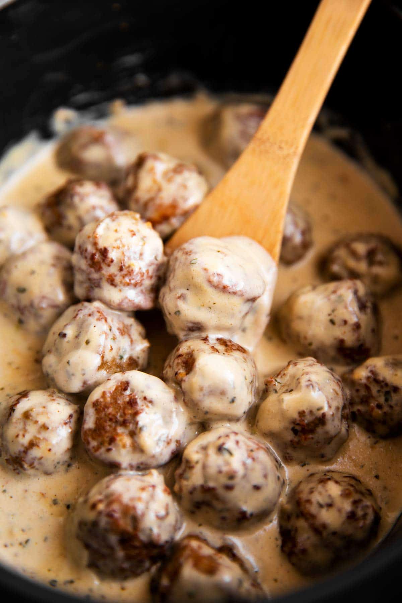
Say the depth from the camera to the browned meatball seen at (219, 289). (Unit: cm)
27 cm
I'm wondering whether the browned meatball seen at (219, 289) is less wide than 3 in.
Yes
